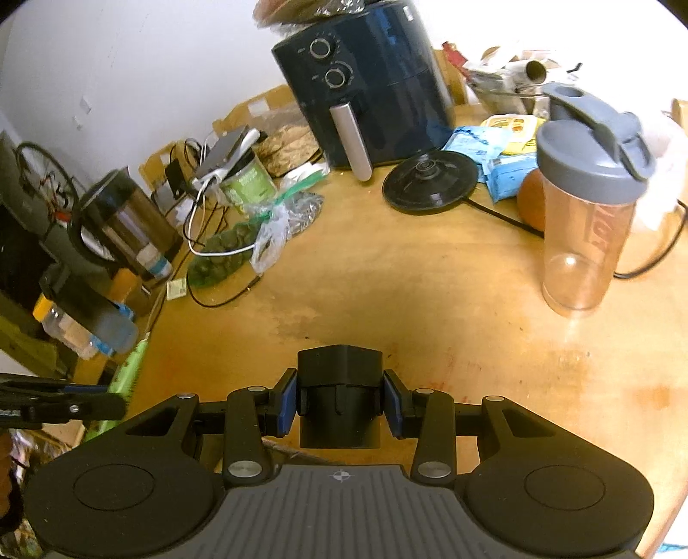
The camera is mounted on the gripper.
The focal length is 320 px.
Query: Estimate depth: point (259,202).
(A) 0.352m (B) 0.944m (C) 0.576m (D) 0.215m
Result: C
Query: Which sits further from the lens, point (154,360) or point (596,282)?
(A) point (154,360) (B) point (596,282)
Result: A
Query: What's the z-distance of point (446,47) from the camera?
(A) 0.433m (B) 0.949m (C) 2.082m
Result: A
Query: Which sits further from the lens, point (292,248) or point (167,210)?
(A) point (167,210) (B) point (292,248)
Result: A
